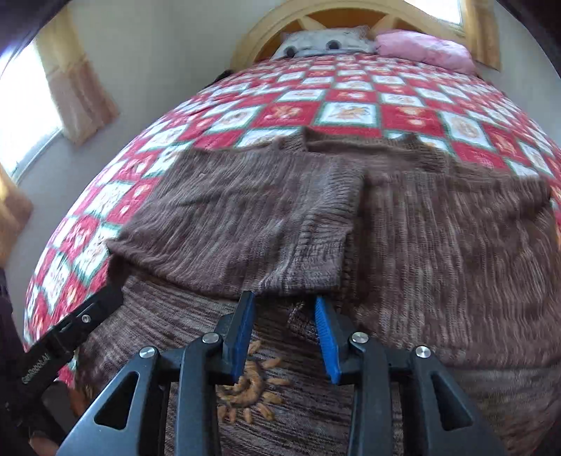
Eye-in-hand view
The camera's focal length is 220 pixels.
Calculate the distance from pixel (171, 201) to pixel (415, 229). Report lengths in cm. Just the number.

21.0

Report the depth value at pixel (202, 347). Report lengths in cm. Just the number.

6.4

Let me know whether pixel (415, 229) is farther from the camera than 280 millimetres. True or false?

False.

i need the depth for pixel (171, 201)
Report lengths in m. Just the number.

0.191

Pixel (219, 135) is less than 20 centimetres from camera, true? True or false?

False.

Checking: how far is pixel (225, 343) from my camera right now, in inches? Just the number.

2.7

